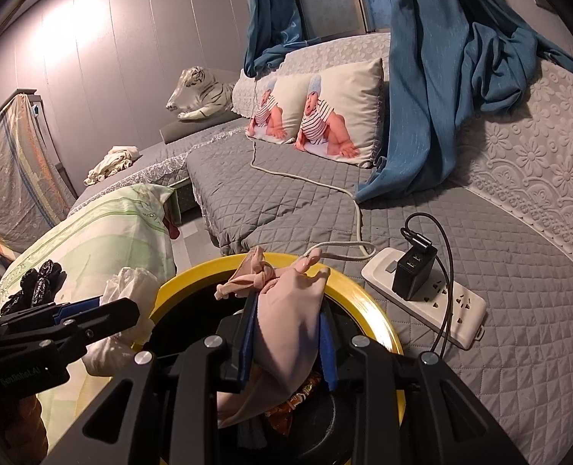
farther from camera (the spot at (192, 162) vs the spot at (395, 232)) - the spot at (192, 162)
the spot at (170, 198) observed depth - 72.5 centimeters
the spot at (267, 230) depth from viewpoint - 49.6 centimeters
